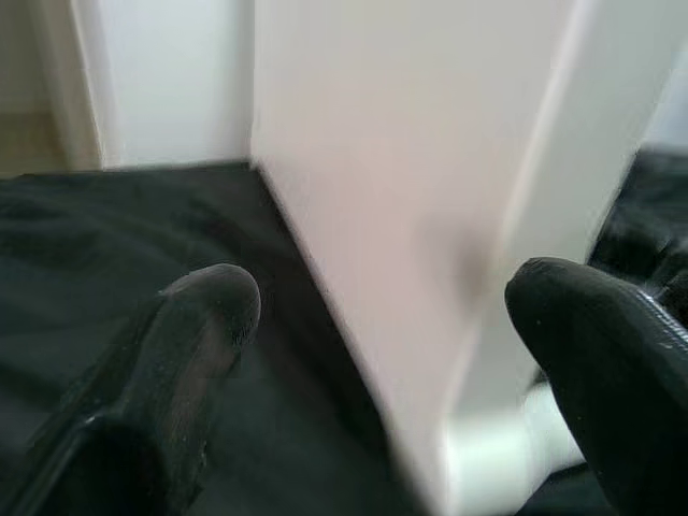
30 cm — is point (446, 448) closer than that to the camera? Yep
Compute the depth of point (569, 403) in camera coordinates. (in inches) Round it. Somewhere near 3 in.
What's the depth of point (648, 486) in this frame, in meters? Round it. Roughly 0.06 m from the viewpoint.
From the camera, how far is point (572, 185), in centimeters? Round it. Roughly 12 cm from the viewpoint.
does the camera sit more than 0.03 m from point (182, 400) Yep
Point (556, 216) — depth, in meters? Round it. I'd say 0.12 m.
